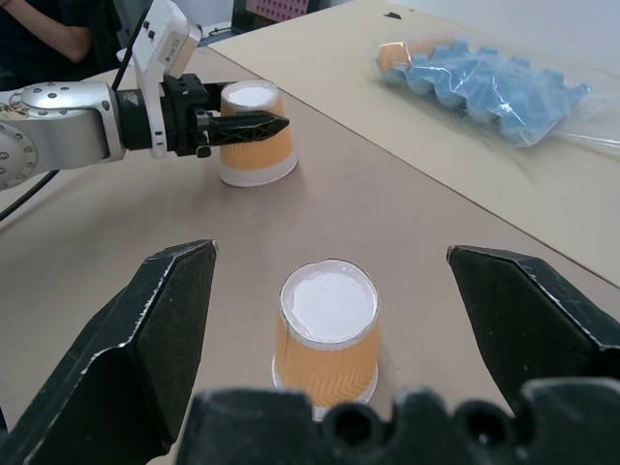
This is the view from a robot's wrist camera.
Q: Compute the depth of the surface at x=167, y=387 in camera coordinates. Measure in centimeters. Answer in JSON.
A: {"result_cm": 6.6}
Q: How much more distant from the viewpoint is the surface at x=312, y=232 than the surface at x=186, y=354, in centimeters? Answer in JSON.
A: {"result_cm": 26.5}
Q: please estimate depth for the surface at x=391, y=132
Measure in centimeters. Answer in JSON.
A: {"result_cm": 45.3}
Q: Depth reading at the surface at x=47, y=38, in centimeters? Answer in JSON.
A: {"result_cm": 114.2}
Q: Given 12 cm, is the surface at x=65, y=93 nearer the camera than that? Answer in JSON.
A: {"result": false}
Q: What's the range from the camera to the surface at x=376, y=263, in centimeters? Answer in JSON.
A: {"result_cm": 31.7}
